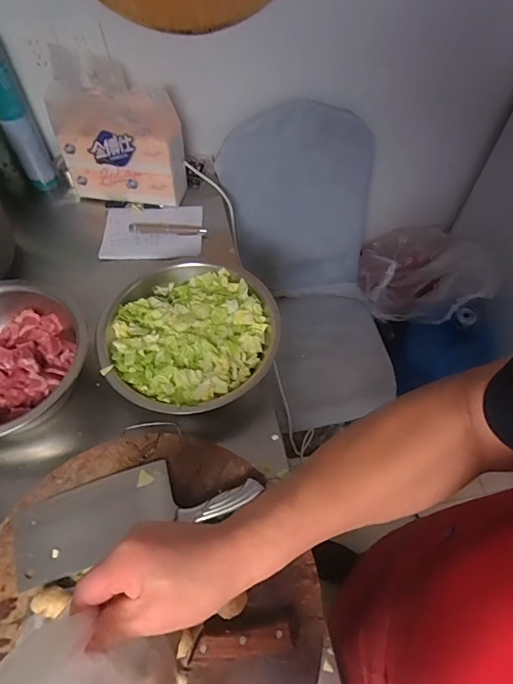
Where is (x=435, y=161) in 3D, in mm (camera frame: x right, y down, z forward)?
(502, -506, 1210)

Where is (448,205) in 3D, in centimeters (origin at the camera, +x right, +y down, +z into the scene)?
(61.4, -43.6, 138.5)

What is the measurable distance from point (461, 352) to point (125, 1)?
1.179 meters

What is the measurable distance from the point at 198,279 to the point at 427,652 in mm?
637

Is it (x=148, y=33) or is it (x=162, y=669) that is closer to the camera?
(x=162, y=669)

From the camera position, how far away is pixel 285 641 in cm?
48.5

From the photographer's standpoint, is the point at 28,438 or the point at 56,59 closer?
the point at 28,438

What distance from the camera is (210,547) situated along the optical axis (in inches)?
13.04

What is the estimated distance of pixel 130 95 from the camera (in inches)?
33.64

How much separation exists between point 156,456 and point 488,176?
1.232m

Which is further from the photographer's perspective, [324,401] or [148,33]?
[324,401]

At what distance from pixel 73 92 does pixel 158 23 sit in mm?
238

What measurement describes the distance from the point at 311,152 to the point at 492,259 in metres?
0.556

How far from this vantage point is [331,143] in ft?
3.649

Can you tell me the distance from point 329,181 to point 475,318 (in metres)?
0.566

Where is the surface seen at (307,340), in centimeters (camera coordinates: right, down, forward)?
(14.7, -0.5, 123.3)

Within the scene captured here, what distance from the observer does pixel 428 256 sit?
4.482ft

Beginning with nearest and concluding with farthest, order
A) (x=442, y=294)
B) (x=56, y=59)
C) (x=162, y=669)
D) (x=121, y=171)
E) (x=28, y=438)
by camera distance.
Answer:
1. (x=162, y=669)
2. (x=28, y=438)
3. (x=56, y=59)
4. (x=121, y=171)
5. (x=442, y=294)

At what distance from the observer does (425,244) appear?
1437 millimetres

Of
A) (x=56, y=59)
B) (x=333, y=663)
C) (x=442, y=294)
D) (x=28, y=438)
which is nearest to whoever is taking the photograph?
(x=333, y=663)

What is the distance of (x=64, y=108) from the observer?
84.2cm

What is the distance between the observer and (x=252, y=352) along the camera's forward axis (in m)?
0.729

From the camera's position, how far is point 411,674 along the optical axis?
13.44 inches
